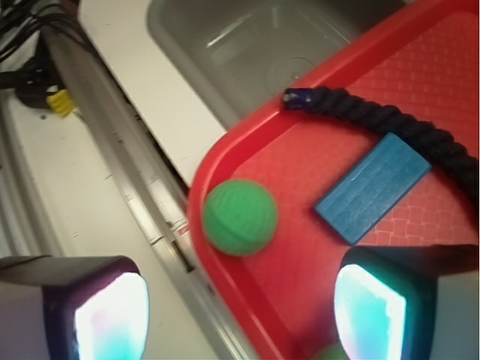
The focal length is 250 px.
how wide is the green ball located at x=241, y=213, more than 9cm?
Nope.

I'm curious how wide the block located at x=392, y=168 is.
2.8cm.

